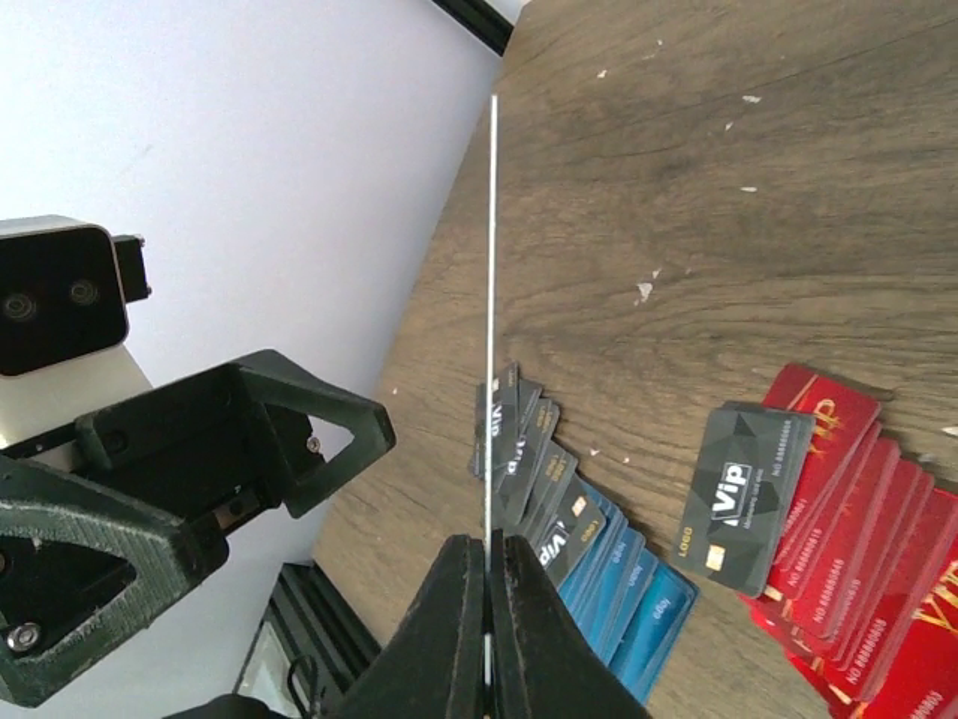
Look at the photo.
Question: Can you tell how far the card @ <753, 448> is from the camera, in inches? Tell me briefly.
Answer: The camera sees the card @ <753, 448> at a depth of 11.3 inches.

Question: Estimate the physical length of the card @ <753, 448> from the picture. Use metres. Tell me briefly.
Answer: Judging from the image, the card @ <753, 448> is about 0.086 metres long.

